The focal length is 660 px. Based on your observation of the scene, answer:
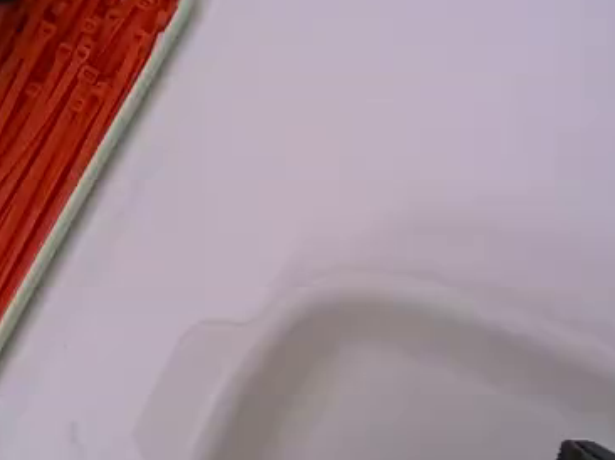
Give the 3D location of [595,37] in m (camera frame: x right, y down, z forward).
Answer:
(0.123, -0.083, 0.299)

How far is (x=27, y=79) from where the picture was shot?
0.337 m

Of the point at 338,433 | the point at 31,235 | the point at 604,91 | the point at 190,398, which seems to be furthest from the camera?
the point at 31,235

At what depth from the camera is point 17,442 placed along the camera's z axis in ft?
0.935

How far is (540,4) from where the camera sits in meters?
0.311

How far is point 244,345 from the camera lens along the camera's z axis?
23.7 cm

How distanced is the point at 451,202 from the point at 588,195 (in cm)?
5.2

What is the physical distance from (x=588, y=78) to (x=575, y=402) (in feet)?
0.450

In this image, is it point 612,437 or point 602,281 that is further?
point 602,281

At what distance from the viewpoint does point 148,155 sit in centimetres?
32.5

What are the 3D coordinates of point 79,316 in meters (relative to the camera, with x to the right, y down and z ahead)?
(-0.108, 0.041, 0.301)

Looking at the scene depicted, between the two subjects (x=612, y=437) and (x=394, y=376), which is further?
(x=394, y=376)

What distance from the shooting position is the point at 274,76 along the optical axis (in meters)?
0.327

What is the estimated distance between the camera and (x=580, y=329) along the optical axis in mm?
256

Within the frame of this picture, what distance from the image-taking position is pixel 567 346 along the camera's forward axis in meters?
0.225

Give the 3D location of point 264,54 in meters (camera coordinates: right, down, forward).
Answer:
(-0.022, -0.088, 0.333)

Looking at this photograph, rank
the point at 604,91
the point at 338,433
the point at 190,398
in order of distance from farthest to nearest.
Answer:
the point at 604,91, the point at 338,433, the point at 190,398

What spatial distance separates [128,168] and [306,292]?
5.28 inches

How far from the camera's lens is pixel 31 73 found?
1.111 ft

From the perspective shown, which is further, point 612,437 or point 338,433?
point 338,433

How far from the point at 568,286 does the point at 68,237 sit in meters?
0.226

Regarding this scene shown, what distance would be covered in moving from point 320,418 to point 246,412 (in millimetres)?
35

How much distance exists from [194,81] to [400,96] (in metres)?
0.105
